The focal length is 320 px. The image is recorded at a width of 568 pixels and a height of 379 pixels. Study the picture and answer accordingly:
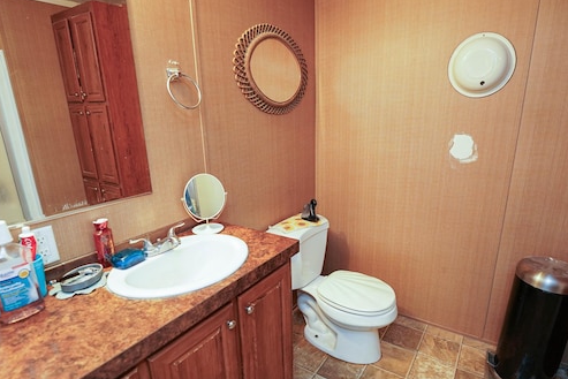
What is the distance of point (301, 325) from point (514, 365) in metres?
1.24

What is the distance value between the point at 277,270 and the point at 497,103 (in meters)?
1.39

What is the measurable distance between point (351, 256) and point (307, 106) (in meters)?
1.09

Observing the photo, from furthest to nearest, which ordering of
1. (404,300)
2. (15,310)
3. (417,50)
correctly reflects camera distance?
(404,300), (417,50), (15,310)

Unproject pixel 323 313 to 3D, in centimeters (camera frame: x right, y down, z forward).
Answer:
(23, 73, 183)

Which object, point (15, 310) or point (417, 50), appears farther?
point (417, 50)

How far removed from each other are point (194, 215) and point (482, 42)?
1.62m

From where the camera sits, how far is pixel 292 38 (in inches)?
74.9

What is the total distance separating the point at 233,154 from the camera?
1.65 m

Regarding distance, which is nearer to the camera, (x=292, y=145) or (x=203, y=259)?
(x=203, y=259)

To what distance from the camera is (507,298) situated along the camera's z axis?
1.73m

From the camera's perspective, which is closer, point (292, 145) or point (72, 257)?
point (72, 257)

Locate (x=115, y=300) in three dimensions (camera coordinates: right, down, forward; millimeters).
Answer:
(-476, 319, 954)

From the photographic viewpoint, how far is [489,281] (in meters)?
1.77

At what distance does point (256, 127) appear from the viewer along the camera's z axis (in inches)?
69.1

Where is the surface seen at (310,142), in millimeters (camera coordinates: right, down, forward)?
(190, -319, 2194)

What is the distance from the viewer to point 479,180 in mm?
1688

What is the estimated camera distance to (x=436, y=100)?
5.67 ft

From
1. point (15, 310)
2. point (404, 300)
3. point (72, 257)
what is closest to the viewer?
point (15, 310)

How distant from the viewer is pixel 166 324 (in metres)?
0.83

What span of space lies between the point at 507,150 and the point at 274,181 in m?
1.27

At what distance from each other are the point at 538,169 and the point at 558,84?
16.0 inches

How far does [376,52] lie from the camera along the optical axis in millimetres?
1878
